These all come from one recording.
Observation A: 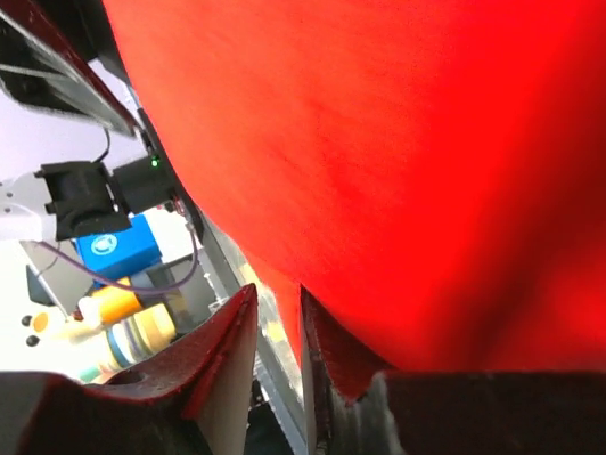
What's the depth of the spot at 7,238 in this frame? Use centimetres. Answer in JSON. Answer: {"answer_cm": 47.2}
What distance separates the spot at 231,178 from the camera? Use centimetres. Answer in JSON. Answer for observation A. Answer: {"answer_cm": 15.7}
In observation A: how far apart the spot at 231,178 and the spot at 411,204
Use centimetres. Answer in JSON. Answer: {"answer_cm": 8.2}
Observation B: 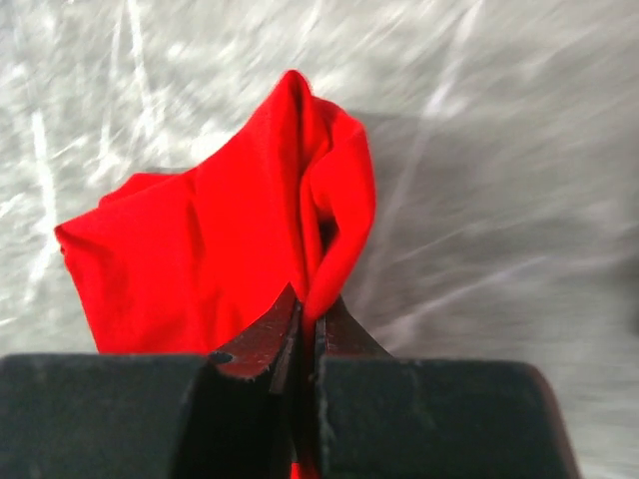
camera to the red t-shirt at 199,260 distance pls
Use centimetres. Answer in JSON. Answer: {"answer_cm": 23.7}
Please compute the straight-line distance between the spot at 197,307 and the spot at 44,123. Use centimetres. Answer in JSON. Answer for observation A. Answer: {"answer_cm": 222.8}
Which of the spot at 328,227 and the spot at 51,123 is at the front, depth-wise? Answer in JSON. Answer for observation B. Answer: {"answer": "spot at 328,227"}
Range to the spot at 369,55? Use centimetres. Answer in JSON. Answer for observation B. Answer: {"answer_cm": 19.9}
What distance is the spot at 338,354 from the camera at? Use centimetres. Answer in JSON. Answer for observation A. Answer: {"answer_cm": 8.8}
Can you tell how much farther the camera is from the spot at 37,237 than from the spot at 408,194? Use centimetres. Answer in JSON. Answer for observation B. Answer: {"answer_cm": 9.2}
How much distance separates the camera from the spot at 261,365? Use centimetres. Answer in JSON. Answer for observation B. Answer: {"answer_cm": 7.1}
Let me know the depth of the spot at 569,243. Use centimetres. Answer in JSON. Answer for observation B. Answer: {"answer_cm": 18.5}
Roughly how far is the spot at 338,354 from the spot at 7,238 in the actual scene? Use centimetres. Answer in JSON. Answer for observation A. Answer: {"answer_cm": 50.3}
